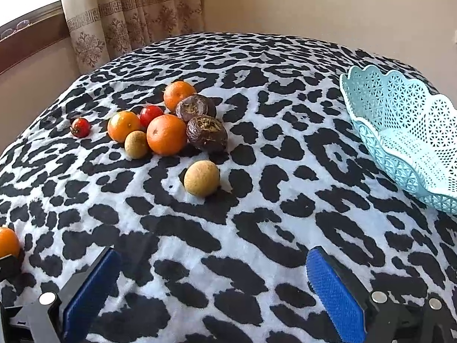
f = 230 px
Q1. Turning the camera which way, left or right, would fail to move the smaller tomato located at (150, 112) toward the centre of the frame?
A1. Right

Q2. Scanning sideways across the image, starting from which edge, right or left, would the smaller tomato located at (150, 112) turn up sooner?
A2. Left

